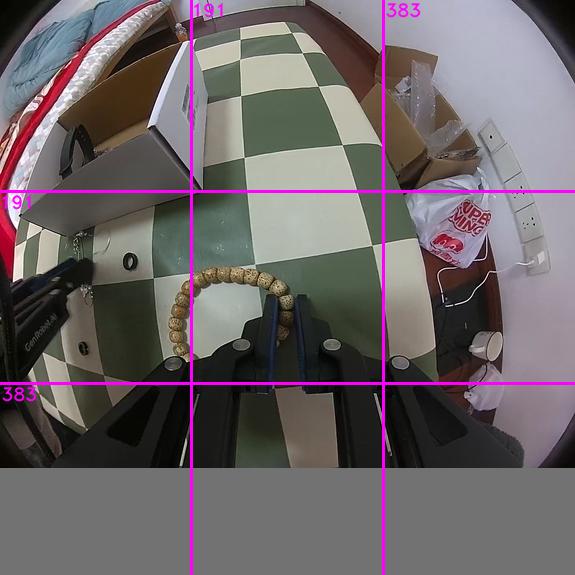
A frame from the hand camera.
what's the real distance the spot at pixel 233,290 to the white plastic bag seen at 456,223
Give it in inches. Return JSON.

{"value_in": 20.9}

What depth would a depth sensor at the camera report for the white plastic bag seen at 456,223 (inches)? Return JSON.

{"value_in": 16.3}

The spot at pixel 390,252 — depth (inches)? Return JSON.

{"value_in": 5.3}

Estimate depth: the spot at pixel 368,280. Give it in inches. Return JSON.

{"value_in": 5.1}

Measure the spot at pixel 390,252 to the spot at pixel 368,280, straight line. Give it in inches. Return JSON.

{"value_in": 0.9}

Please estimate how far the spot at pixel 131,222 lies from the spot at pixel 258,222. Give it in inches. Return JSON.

{"value_in": 4.2}

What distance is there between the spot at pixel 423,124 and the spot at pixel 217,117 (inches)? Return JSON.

{"value_in": 27.6}

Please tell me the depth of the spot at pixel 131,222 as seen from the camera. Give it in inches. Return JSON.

{"value_in": 5.7}

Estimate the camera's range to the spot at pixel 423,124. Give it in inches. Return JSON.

{"value_in": 21.6}

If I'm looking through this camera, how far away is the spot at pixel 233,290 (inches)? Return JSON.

{"value_in": 5.2}

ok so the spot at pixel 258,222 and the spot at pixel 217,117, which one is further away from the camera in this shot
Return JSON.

{"value": "spot at pixel 217,117"}

